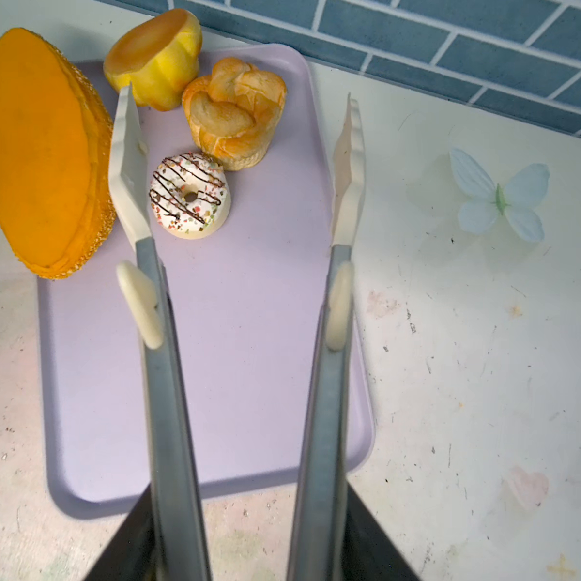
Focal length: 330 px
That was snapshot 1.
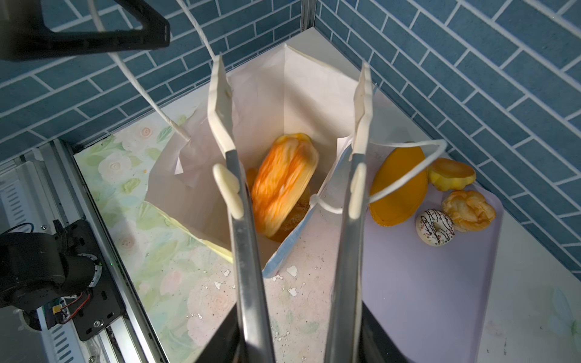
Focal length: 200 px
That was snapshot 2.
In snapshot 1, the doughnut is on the left.
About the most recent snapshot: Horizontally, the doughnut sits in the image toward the right.
